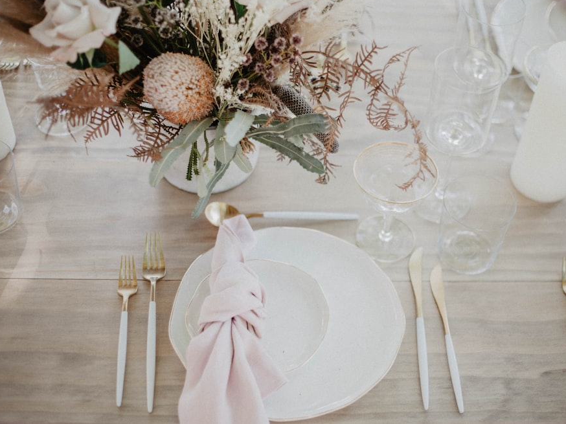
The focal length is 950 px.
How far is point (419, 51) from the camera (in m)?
1.305
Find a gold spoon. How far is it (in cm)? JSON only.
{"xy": [230, 211], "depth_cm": 111.8}
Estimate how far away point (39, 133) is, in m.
1.205
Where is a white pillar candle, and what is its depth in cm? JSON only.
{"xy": [561, 119], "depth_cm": 105.8}
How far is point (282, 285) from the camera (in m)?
1.039
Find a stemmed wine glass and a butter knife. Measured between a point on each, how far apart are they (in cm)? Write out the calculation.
Stemmed wine glass: pixel (460, 109), depth ≈ 120.2 cm
Butter knife: pixel (419, 322), depth ≈ 102.6 cm
Gap in the image plane ≈ 25.9 cm
Depth gap = 120.2 − 102.6 = 17.6 cm
Distance = √(gap in the image plane² + depth gap²) = √(25.9² + 17.6²) = 31.3 cm
